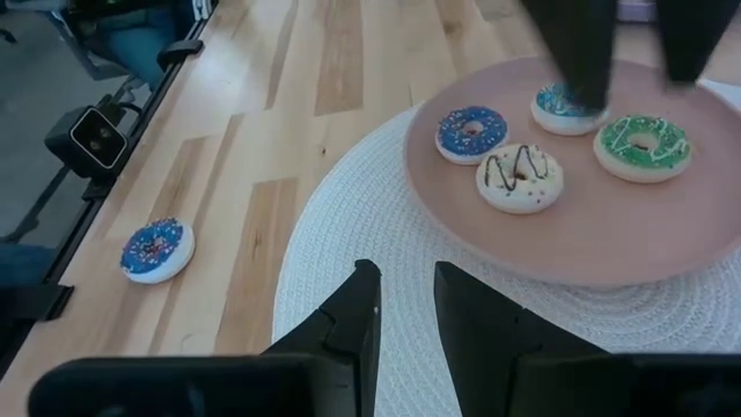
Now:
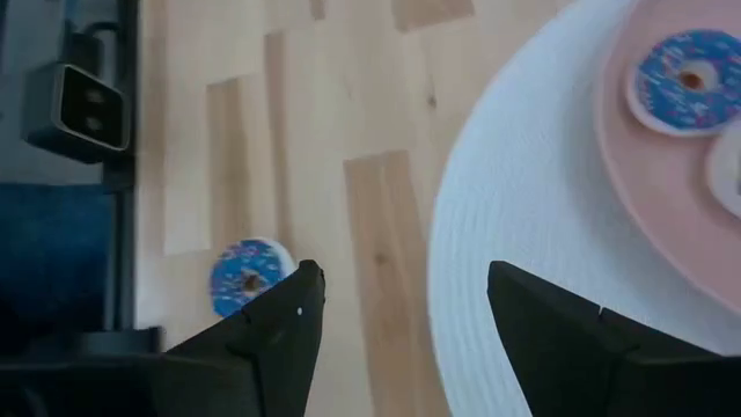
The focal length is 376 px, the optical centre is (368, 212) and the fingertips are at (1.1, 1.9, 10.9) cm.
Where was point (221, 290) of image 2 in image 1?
[132, 247]
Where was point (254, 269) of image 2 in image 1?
[162, 235]
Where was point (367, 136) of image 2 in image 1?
[274, 168]
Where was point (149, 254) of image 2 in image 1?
[95, 237]
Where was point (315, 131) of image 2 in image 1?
[242, 166]
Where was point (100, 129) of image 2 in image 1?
[97, 150]
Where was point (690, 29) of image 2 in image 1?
[468, 105]
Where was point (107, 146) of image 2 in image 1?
[98, 162]
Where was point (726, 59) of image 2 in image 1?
[485, 118]
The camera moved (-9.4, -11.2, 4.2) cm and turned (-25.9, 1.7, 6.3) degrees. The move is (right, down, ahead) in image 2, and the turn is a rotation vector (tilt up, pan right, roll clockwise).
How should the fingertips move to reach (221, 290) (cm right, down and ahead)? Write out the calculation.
Same point in image 1: (132, 247)
Lens distortion: small
With the camera's turn undone = (132, 247) rotated by (25.9, -1.7, -6.3) degrees = (100, 100)
Parallax in y = 100 − 290 = -190 px
Pixels from centre = 100 − 212 = -112 px
Depth = (focal length × move down − pixels from centre × move ahead) / parallax = (376 × (-11.2) − (-112) × 4.2) / (-190) = (-4211.2 − (-470.4)) / (-190) = -3740.8 / (-190) = 19.7 cm
Right of the camera = (x − centre x) × depth / focal length = (221 − 368) × 19.7 / 376 = -7.7 cm
Down from the camera = (y − centre y) × depth / focal length = (290 − 212) × 19.7 / 376 = 4.1 cm
From the fingertips = (right, down, depth) − fingertips = (-7.7, 4.1, 19.7) − (1.1, 1.9, 10.9) = (-8.8, 2.2, 8.8) cm
Would the fingertips close on that exact spot? no
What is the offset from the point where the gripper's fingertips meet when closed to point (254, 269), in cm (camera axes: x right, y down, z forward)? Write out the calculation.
Same point in image 1: (162, 235)
Lens distortion: small
With the camera's turn undone = (162, 235) rotated by (25.9, -1.7, -6.3) degrees = (127, 83)
Parallax in y = 83 − 269 = -186 px
Pixels from centre = 83 − 212 = -129 px
Depth = (focal length × move down − pixels from centre × move ahead) / parallax = (376 × (-11.2) − (-129) × 4.2) / (-186) = (-4211.2 − (-541.8)) / (-186) = -3669.4 / (-186) = 19.7 cm
Right of the camera = (x − centre x) × depth / focal length = (254 − 368) × 19.7 / 376 = -6.0 cm
Down from the camera = (y − centre y) × depth / focal length = (269 − 212) × 19.7 / 376 = 3.0 cm
From the fingertips = (right, down, depth) − fingertips = (-6.0, 3.0, 19.7) − (1.1, 1.9, 10.9) = (-7.1, 1.1, 8.8) cm
Would the fingertips close on that exact spot? no
